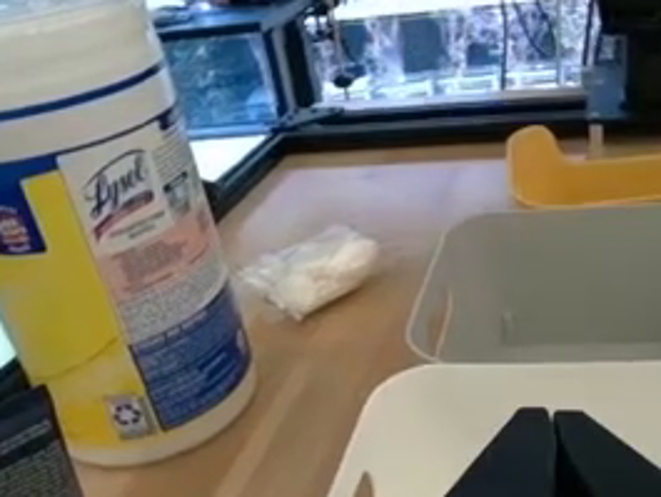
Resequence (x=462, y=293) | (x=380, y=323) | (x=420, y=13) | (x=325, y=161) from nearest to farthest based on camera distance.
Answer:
1. (x=462, y=293)
2. (x=380, y=323)
3. (x=325, y=161)
4. (x=420, y=13)

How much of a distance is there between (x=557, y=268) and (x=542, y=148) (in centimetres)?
14.9

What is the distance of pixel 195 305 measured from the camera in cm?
40.5

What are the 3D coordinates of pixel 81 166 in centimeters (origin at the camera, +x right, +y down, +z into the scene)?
(-10.0, -3.3, 35.7)

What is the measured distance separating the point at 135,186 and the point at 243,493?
0.484 ft

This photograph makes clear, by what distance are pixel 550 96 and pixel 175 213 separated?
1.738 ft

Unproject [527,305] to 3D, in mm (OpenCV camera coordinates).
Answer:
(105, 30, 419)

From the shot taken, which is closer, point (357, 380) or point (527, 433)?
point (527, 433)

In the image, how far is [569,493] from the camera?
0.262 feet

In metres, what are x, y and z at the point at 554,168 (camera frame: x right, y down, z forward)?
(0.153, -0.054, 0.536)

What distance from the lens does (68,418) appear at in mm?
411

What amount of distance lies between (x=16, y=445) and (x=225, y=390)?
13.9 centimetres

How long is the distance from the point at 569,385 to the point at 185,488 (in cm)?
20.2

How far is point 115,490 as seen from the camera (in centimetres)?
40.5

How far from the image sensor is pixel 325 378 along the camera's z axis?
0.46 m

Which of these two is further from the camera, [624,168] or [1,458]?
[624,168]

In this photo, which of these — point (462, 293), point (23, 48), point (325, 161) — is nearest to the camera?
point (23, 48)

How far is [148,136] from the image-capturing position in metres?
0.37

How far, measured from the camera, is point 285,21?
83.89 inches

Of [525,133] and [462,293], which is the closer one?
[462,293]

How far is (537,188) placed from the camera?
21.26 inches

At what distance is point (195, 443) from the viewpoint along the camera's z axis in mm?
418

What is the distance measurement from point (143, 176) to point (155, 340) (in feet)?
0.25
